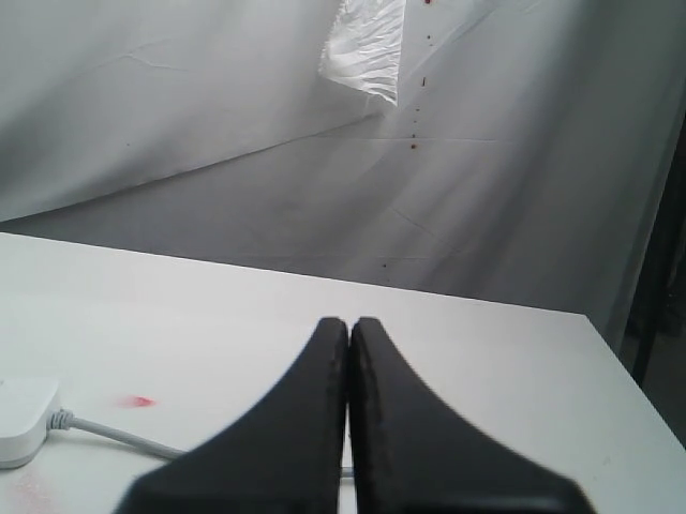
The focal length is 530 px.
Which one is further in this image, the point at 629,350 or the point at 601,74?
the point at 629,350

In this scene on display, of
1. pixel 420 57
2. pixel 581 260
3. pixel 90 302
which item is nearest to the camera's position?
pixel 90 302

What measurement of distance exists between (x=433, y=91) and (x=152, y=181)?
56.1 cm

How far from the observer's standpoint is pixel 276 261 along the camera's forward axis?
1.092 m

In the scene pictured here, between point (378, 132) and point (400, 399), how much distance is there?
37.93 inches

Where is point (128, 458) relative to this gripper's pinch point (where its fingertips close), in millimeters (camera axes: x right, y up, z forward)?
(-160, -133, 274)

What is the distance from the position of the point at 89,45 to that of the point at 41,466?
77.6 centimetres

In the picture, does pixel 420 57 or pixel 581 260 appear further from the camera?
pixel 581 260

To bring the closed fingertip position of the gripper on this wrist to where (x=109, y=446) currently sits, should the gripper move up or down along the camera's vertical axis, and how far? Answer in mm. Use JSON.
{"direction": "down", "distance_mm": 127}

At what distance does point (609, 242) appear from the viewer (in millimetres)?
1129

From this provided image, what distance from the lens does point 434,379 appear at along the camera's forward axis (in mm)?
547

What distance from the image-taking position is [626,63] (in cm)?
100.5

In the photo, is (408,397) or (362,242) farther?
(362,242)

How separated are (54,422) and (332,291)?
37.2cm

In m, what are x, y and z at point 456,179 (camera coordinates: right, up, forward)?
(0.228, 0.110, 1.060)

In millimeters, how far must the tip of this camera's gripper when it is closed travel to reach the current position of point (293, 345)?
461

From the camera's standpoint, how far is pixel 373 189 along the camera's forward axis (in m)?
1.054

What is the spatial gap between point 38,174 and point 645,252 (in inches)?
48.54

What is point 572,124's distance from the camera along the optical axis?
1038 millimetres

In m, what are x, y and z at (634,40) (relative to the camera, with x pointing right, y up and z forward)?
(0.542, 0.360, 0.990)

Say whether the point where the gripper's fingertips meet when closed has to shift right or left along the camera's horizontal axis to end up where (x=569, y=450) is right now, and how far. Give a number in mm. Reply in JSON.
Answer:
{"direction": "right", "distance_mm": 201}

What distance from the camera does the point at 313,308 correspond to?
65.3cm

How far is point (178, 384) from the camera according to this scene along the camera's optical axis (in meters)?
0.482

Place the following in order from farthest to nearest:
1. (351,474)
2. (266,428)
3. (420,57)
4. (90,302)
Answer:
(420,57) > (90,302) > (351,474) > (266,428)

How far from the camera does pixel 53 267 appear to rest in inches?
25.86

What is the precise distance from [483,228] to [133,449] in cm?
84.9

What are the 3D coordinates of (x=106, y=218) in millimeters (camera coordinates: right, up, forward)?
(-461, 29, 1041)
